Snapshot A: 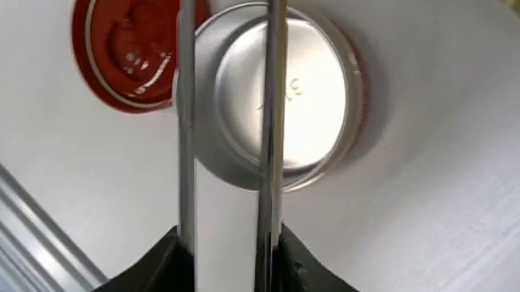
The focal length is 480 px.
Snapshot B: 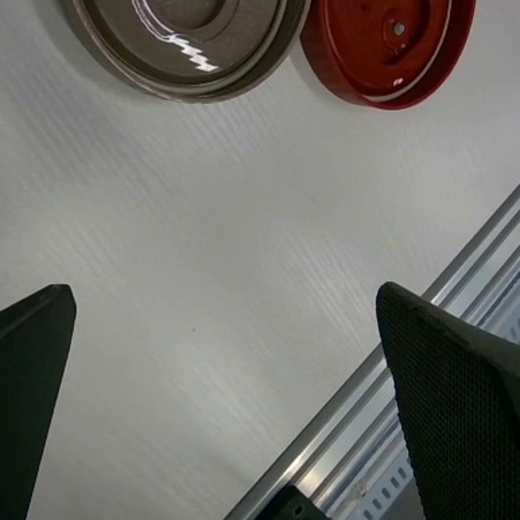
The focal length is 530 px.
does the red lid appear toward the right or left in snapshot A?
Left

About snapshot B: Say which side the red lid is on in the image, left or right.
Right

